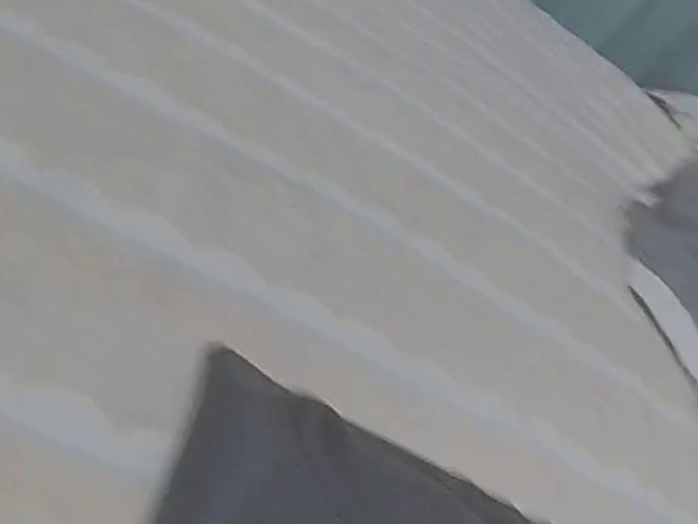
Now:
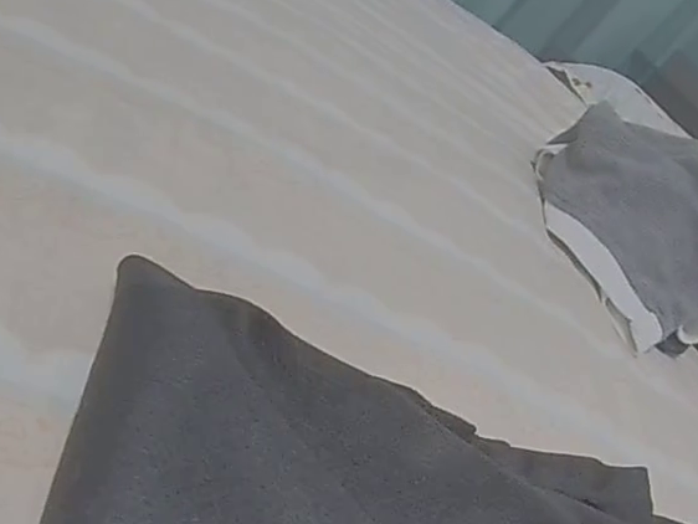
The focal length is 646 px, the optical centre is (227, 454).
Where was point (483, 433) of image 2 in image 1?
[531, 518]
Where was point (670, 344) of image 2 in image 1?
out of view
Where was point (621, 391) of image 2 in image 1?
[681, 461]
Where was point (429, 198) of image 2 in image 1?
[510, 258]
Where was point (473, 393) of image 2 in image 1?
[528, 473]
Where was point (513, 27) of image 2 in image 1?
[619, 50]
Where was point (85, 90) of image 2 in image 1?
[183, 153]
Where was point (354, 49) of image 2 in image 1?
[451, 89]
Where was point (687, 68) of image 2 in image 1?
out of view
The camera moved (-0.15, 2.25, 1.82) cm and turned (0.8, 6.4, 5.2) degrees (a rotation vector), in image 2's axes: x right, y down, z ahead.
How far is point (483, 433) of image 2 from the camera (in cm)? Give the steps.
Same point in image 1: (531, 518)
Lens distortion: too large to triangulate
Depth by eye: about 21.4 cm
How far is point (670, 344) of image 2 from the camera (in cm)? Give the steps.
Same point in image 1: out of view, so can't triangulate
Depth by eye: about 40.7 cm
